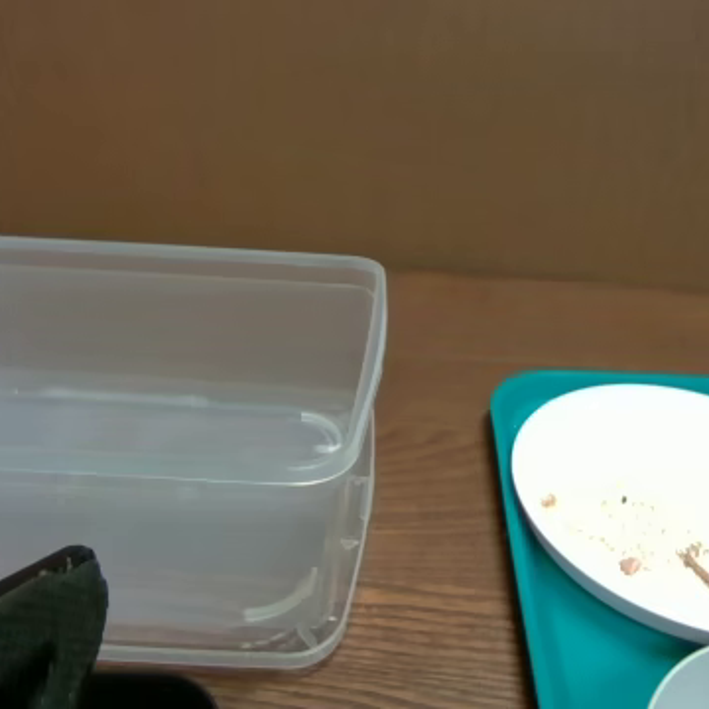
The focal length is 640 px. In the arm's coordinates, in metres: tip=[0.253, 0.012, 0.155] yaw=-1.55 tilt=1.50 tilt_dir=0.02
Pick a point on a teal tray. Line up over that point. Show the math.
Teal tray: pixel (601, 660)
Spot straight below the gripper: below the image
Error right in the image ≈ 0.090 m
Error up in the image ≈ 0.103 m
Image right, in the arm's axes = (cos(yaw), sin(yaw)) = (cos(-1.55), sin(-1.55)) = (0.021, -1.000)
Image up, in the arm's axes = (-sin(yaw), cos(yaw)) = (1.000, 0.021)
Move = error right × image right + error up × image up = 0.090 × (0.021, -1.000) + 0.103 × (1.000, 0.021) = (0.105, -0.088) m
Target = tip + move = (0.253, 0.012) + (0.105, -0.088) = (0.358, -0.076) m
Distance to move = √(0.105² + (-0.088)²) = 0.137 m
Lined up already (within 0.02 m)? 0.137 ≥ 0.02, so no
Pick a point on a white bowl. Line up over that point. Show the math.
White bowl: pixel (690, 680)
Spot straight below the gripper: below the image
Error right in the image ≈ 0.112 m
Error up in the image ≈ 0.078 m
Image right, in the arm's axes = (cos(yaw), sin(yaw)) = (cos(-1.55), sin(-1.55)) = (0.021, -1.000)
Image up, in the arm's axes = (-sin(yaw), cos(yaw)) = (1.000, 0.021)
Move = error right × image right + error up × image up = 0.112 × (0.021, -1.000) + 0.078 × (1.000, 0.021) = (0.080, -0.110) m
Target = tip + move = (0.253, 0.012) + (0.080, -0.110) = (0.333, -0.098) m
Distance to move = √(0.080² + (-0.110)²) = 0.136 m
Lined up already (within 0.02 m)? 0.136 ≥ 0.02, so no
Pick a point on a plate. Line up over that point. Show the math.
Plate: pixel (637, 446)
Spot straight below the gripper: below the image
Error right in the image ≈ 0.143 m
Error up in the image ≈ 0.239 m
Image right, in the arm's axes = (cos(yaw), sin(yaw)) = (cos(-1.55), sin(-1.55)) = (0.021, -1.000)
Image up, in the arm's axes = (-sin(yaw), cos(yaw)) = (1.000, 0.021)
Move = error right × image right + error up × image up = 0.143 × (0.021, -1.000) + 0.239 × (1.000, 0.021) = (0.242, -0.138) m
Target = tip + move = (0.253, 0.012) + (0.242, -0.138) = (0.495, -0.126) m
Distance to move = √(0.242² + (-0.138)²) = 0.279 m
Lined up already (within 0.02 m)? 0.279 ≥ 0.02, so no
